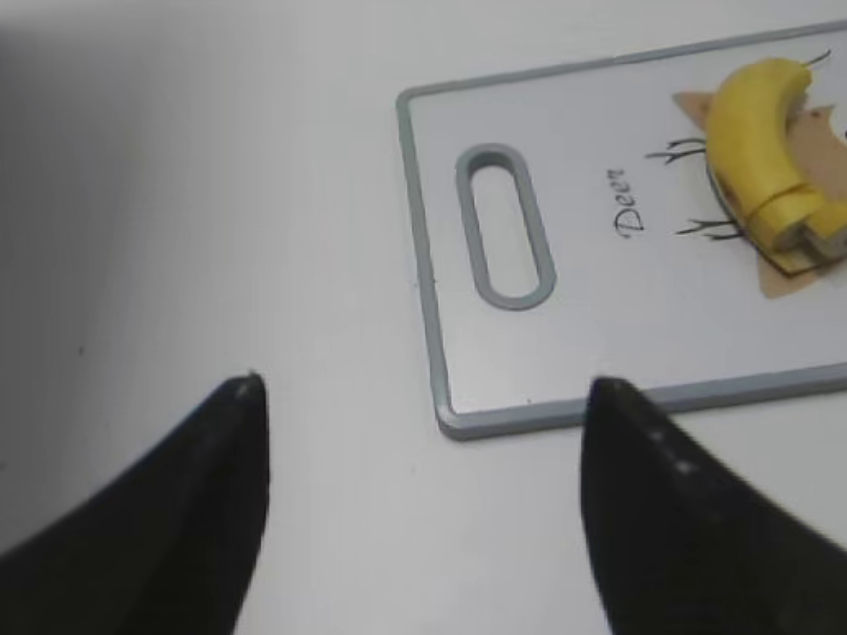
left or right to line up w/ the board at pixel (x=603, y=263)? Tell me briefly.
The board? right.

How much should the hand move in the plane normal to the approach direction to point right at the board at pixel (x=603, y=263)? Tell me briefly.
Move the gripper 0.092 metres right and 0.085 metres down.

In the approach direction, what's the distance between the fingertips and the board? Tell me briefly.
0.265 metres or so.

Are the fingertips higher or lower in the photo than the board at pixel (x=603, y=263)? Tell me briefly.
In the photo, the fingertips appear lower than the board at pixel (x=603, y=263).

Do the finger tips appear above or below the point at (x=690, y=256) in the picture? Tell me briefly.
The finger tips appear below the point at (x=690, y=256) in the picture.

